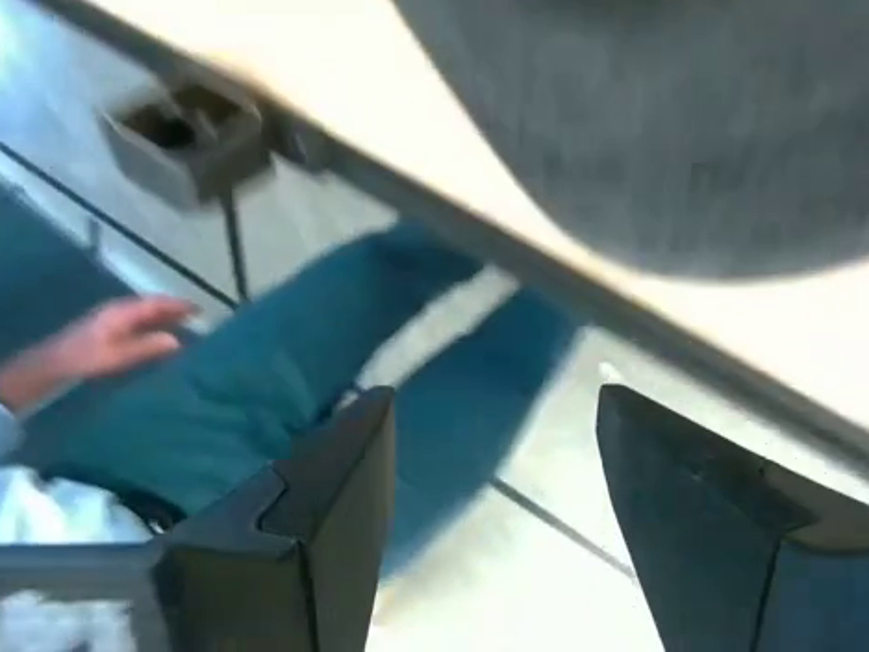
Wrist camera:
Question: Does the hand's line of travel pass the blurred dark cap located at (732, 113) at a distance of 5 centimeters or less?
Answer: no

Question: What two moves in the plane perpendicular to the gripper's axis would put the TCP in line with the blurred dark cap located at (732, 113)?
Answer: right: 5.4 centimeters / up: 5.1 centimeters

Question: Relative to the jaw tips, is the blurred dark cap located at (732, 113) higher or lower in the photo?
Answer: higher

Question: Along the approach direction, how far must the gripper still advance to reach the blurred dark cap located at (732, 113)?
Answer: roughly 5.1 centimeters

